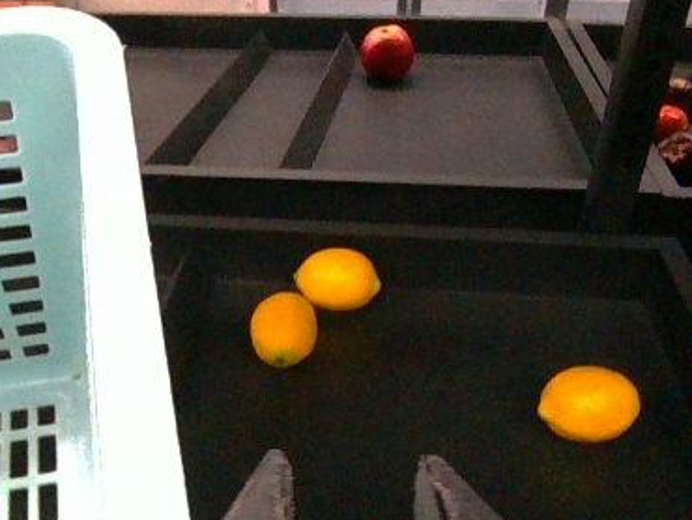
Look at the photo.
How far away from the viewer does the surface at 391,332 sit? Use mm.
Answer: 801
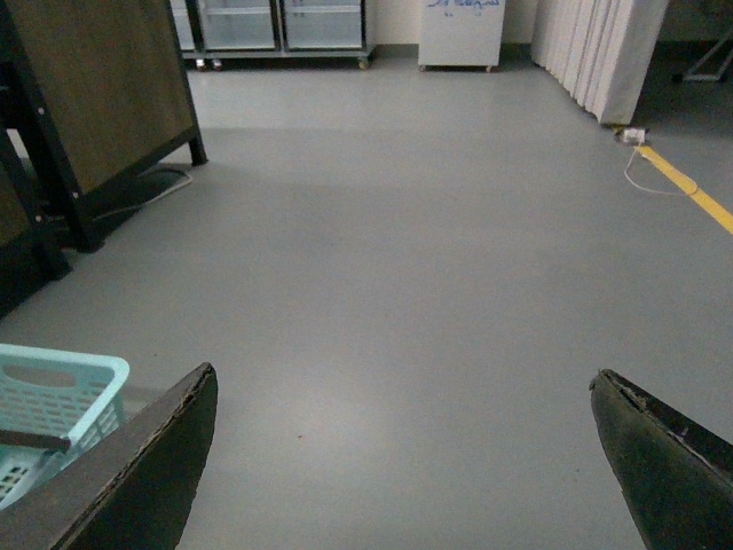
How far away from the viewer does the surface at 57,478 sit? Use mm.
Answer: 64
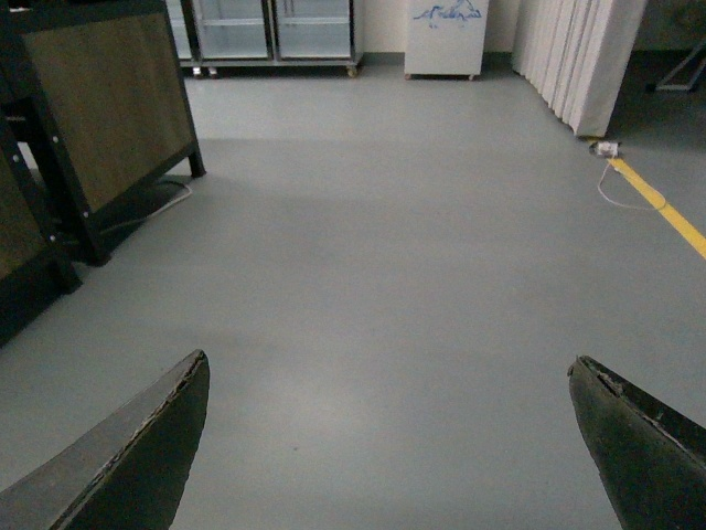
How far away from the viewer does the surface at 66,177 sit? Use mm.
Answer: 1098
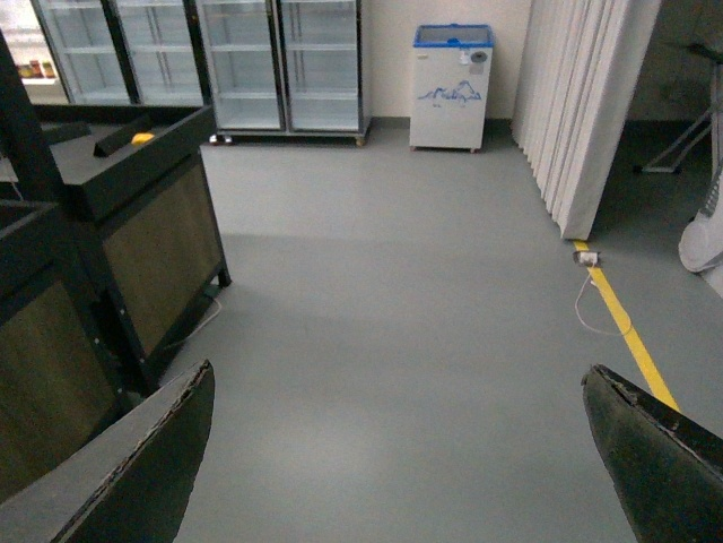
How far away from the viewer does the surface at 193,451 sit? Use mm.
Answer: 88
